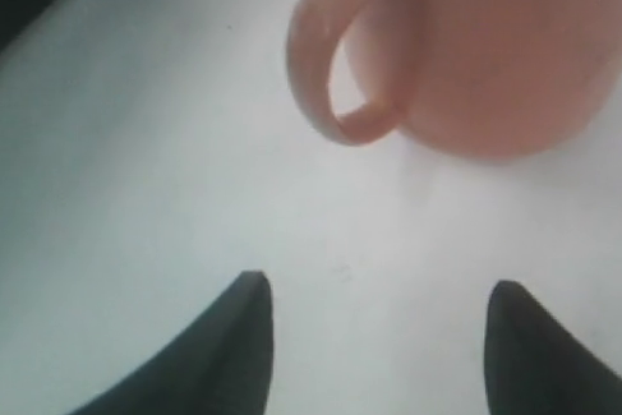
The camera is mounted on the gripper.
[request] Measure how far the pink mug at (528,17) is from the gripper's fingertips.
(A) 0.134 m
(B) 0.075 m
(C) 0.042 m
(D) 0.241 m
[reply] B
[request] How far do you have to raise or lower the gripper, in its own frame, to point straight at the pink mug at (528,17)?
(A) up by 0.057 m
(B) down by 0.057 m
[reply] A
